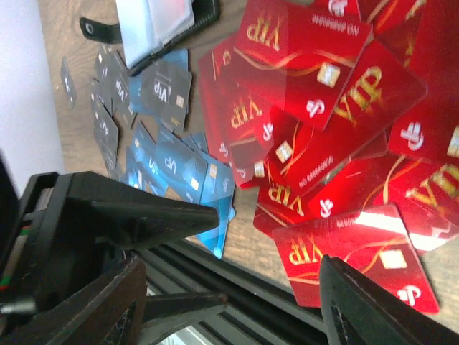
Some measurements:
Input: Horizontally in the image, is the red credit card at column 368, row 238 on the left or the right of the black card holder at column 96, row 29?
Output: right
Input: The red credit card won't move. To reach it, does the black card holder at column 96, row 29 go up or down in the image?
Output: down
Input: Imagine the robot picked up the red credit card and placed it at the black card holder at column 96, row 29. Would it have moved the object closer to the camera or farther from the camera?
Output: farther
